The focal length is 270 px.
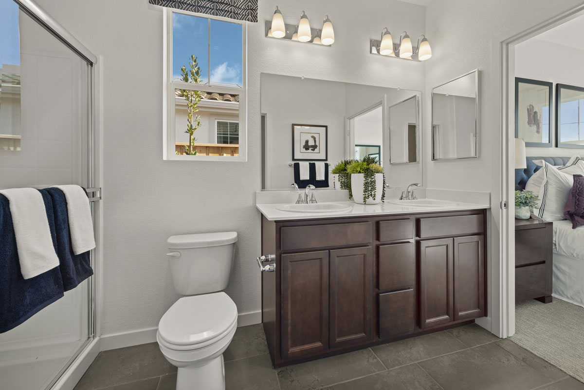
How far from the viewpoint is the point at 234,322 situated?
1311 mm

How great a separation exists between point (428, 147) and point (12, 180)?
277 cm

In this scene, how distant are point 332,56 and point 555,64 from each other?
271cm

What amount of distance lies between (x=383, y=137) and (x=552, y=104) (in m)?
2.19

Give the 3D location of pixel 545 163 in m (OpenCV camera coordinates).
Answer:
(2.45, -0.31, 2.57)

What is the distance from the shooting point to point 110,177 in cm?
172

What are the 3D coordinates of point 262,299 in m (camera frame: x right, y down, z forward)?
(-0.23, 0.79, 2.01)

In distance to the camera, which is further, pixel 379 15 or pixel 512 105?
pixel 379 15

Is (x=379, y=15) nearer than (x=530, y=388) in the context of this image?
No

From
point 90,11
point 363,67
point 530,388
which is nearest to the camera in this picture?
point 530,388

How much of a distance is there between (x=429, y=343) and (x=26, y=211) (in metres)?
2.23

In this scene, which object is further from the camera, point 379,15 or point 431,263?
point 379,15

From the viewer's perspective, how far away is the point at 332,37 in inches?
79.3

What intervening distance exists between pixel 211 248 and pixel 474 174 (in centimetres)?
196

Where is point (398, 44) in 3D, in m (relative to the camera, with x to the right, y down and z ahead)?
(0.94, -1.32, 2.33)

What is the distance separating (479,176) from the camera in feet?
6.37

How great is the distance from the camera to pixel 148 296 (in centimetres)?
181

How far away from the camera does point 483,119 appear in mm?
1897

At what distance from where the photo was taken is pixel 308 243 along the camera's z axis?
4.88 feet

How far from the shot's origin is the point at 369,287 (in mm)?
1612

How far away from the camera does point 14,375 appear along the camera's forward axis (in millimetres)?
1141

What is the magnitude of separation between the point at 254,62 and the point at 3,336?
2024 mm

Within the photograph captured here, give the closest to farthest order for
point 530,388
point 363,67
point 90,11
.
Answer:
point 530,388 → point 90,11 → point 363,67
